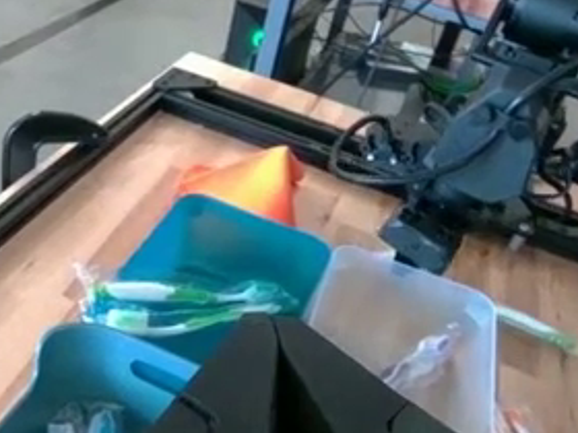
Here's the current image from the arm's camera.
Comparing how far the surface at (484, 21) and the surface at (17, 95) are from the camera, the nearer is the surface at (484, 21).
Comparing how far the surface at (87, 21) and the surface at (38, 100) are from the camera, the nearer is the surface at (38, 100).
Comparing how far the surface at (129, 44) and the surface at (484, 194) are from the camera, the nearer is the surface at (484, 194).
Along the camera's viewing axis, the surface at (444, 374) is 0.51 meters out.
